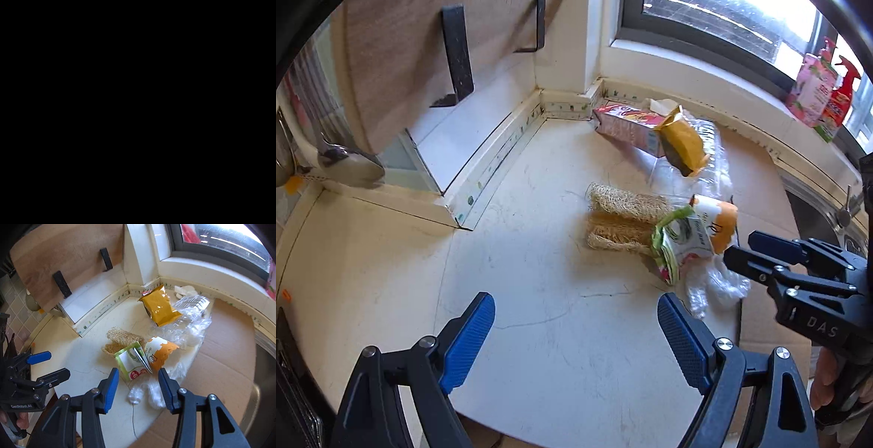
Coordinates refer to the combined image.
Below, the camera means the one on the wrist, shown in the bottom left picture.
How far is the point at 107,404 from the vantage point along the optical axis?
0.222ft

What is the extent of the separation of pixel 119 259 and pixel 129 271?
66 millimetres

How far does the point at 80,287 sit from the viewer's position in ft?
0.889

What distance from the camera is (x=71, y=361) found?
0.264 meters

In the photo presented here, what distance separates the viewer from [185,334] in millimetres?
195

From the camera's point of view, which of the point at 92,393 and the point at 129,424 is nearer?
the point at 92,393

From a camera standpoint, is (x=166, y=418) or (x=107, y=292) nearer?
(x=166, y=418)

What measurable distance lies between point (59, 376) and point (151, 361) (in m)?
0.143

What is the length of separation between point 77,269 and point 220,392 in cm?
42.1

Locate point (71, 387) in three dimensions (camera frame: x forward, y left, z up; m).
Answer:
(0.210, 0.172, -0.129)

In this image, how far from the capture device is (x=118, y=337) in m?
0.221

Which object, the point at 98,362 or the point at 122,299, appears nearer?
the point at 98,362

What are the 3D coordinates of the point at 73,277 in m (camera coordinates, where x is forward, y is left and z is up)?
(0.212, 0.170, 0.157)

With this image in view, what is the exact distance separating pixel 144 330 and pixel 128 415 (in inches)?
7.92

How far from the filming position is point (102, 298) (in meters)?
0.358

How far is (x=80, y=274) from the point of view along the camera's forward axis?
0.734 ft

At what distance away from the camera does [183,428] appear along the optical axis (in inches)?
1.46
